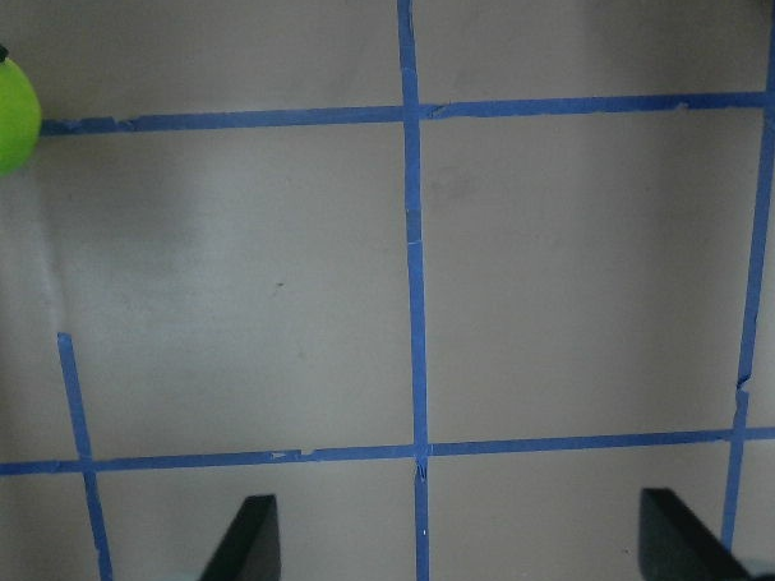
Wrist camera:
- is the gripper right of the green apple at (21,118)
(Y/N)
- Y
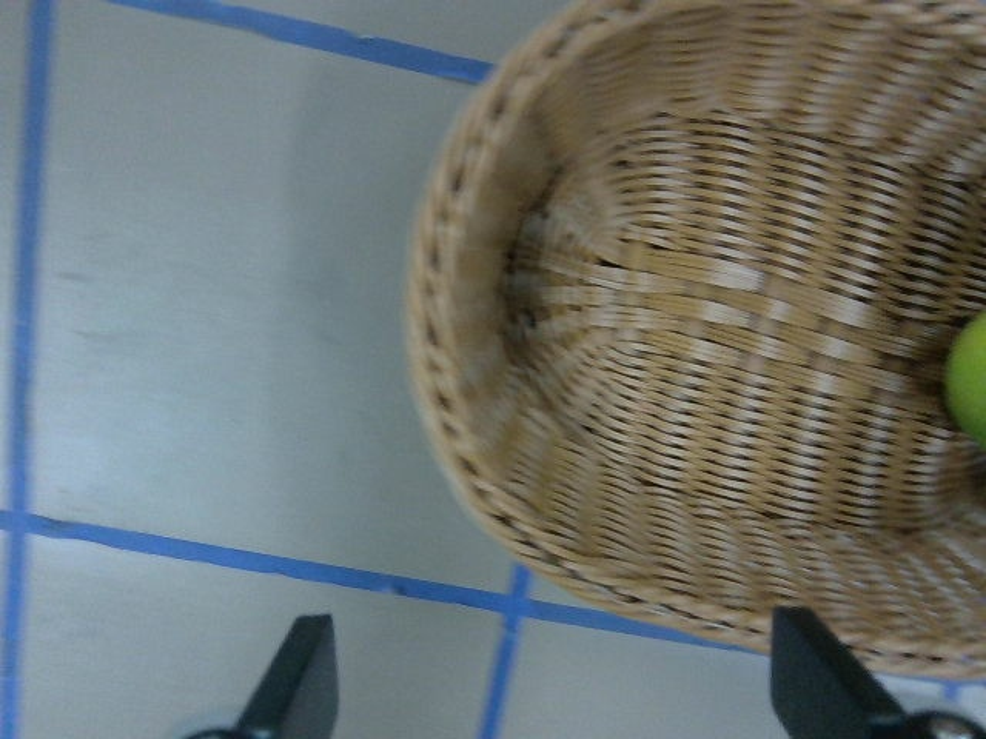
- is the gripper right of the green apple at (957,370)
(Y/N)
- N
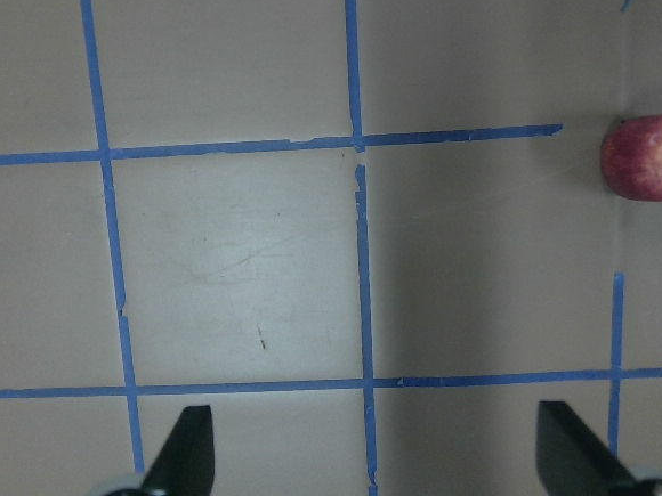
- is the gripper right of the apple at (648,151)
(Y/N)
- N
